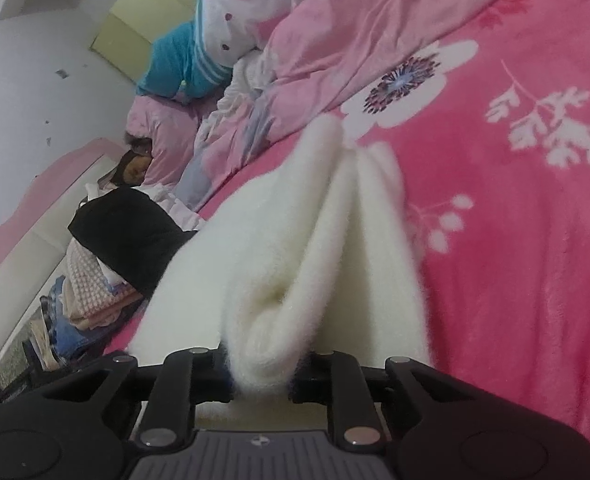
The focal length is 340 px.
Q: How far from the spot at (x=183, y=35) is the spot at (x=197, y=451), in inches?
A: approx 44.0 in
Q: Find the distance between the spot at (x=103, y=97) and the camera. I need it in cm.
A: About 183.5 cm.
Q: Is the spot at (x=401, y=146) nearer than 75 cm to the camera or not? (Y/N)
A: Y
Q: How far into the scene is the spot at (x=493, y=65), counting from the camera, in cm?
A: Looks like 28.0 cm.
